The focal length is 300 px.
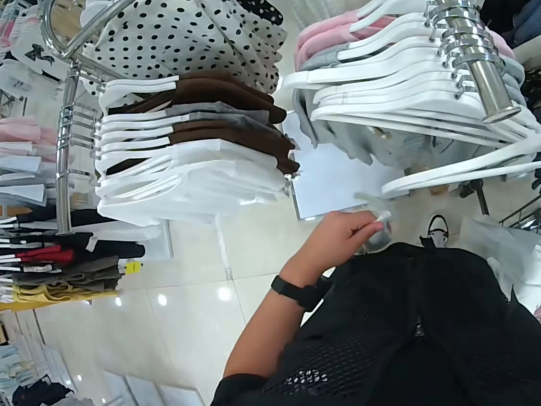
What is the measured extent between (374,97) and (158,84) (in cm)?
40.2

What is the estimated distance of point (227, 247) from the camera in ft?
5.49

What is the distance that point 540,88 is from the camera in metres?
0.37

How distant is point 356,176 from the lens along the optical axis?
48.57 inches

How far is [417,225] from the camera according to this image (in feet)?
4.19

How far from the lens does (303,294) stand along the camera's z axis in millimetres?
451

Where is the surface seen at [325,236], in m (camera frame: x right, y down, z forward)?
(0.080, 0.050, 0.430)

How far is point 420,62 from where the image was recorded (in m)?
0.28

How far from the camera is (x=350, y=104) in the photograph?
383 millimetres

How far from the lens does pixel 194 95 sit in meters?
0.55

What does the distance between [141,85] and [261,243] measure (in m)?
1.29

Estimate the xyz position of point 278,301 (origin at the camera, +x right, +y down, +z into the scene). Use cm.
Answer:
(0.7, 15.0, 43.8)

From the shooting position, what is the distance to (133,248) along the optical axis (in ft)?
5.04

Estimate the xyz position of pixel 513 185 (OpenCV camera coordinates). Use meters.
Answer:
(1.253, -0.078, 1.150)

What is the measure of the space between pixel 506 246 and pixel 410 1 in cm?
58.0
